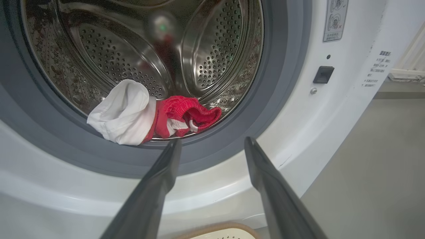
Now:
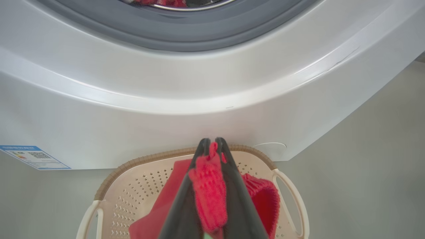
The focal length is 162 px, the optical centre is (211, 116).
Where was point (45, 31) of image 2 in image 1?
[88, 171]
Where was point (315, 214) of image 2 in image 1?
out of view
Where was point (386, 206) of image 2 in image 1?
out of view
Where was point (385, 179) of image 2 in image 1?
[378, 224]
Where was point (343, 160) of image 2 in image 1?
[334, 212]
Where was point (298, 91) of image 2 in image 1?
hidden
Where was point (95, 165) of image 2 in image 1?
out of view
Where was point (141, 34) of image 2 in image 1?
[150, 157]
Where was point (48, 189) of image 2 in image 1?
out of view
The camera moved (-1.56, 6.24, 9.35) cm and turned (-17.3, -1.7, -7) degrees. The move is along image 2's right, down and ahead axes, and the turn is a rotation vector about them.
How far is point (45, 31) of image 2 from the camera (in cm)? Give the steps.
Match in image 1: (88, 171)
Lens distortion: too large to triangulate
Estimated depth ≈ 13.5 cm
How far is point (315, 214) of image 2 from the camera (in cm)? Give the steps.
Match in image 1: out of view, so can't triangulate
Estimated depth ≈ 37.8 cm
